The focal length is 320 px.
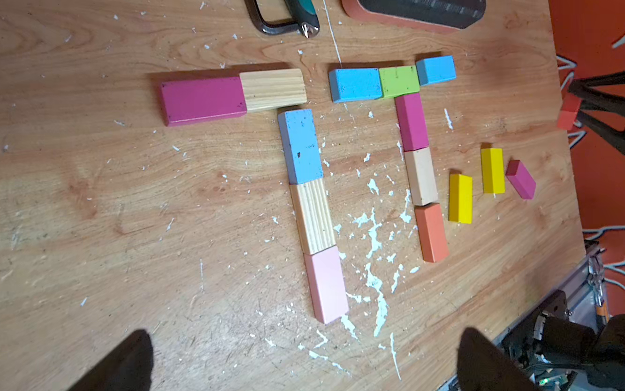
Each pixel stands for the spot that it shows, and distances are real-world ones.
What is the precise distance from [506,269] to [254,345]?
1.296 ft

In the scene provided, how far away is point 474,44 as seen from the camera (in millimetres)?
446

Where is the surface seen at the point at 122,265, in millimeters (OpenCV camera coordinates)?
(-130, 44, 216)

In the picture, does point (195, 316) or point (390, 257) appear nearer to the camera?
point (195, 316)

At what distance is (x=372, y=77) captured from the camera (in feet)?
1.056

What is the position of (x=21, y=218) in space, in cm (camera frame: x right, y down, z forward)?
(-17.5, 1.2, 18.6)

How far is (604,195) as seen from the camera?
2.175 ft

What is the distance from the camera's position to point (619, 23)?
0.575 metres

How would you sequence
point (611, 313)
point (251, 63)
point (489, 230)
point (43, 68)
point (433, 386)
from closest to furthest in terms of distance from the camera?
point (43, 68) → point (251, 63) → point (433, 386) → point (489, 230) → point (611, 313)

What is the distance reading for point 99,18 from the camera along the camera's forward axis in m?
0.203

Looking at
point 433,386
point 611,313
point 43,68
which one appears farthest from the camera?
point 611,313

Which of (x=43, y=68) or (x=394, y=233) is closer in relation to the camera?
(x=43, y=68)

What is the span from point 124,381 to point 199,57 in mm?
217

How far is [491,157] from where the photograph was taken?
0.443 meters

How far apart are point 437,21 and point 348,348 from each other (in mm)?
345

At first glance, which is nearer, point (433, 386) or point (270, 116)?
point (270, 116)

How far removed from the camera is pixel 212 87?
0.232 meters

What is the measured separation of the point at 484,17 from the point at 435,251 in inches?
13.55

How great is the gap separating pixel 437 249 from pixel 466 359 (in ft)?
0.988

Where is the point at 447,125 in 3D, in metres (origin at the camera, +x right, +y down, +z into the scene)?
(0.176, -0.087, 0.410)

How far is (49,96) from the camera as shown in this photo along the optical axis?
19.0 cm

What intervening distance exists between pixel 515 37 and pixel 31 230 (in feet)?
2.160

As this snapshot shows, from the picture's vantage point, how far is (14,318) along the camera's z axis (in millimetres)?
187
